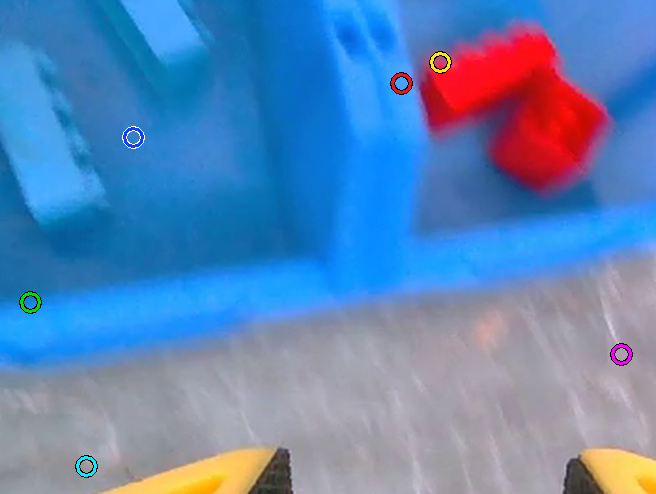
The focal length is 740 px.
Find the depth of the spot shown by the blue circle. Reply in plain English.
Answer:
Maybe 0.304 metres.
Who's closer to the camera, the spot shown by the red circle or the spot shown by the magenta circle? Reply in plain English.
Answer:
Closer: the spot shown by the red circle
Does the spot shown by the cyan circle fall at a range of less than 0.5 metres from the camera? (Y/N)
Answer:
Y
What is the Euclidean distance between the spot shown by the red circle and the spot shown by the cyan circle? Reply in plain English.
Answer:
Roughly 0.175 metres in a straight line.
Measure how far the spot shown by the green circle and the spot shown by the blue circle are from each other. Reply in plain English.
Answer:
0.074 metres
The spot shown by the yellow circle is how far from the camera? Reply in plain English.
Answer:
It's roughly 0.306 metres from the lens.
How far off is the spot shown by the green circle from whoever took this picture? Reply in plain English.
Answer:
Close to 0.282 metres.
